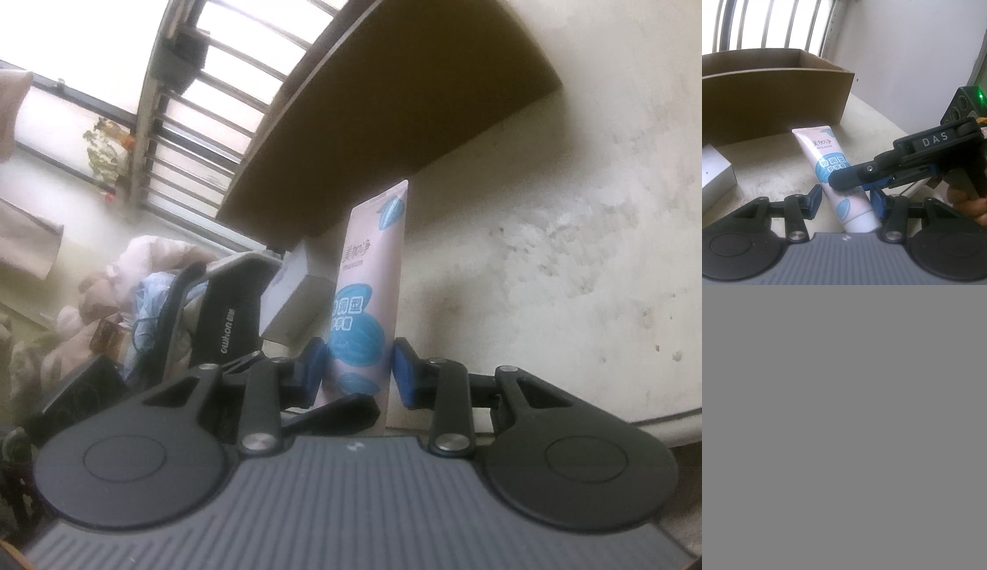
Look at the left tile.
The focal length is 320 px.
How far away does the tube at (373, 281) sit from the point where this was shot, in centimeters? 13.5 cm.
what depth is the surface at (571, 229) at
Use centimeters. 13.5 cm.
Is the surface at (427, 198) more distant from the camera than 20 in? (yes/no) No.
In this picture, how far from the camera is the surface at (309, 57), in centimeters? 46.8 cm.
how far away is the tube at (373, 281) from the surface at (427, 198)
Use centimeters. 14.1 cm.
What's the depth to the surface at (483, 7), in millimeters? 130 mm.
